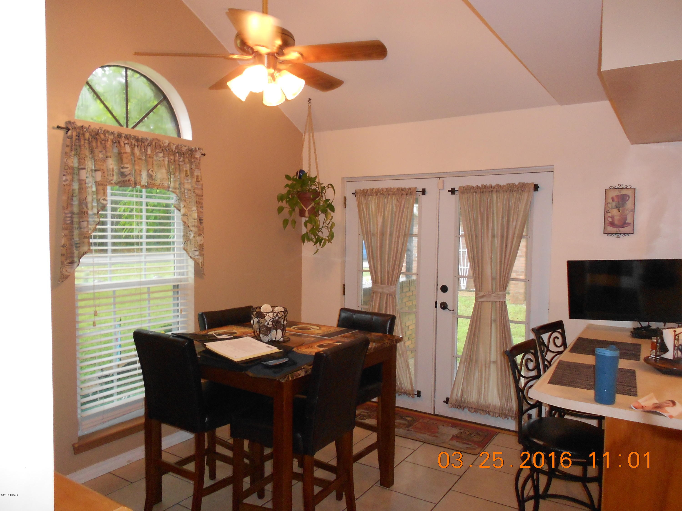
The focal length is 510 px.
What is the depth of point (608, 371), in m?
1.972
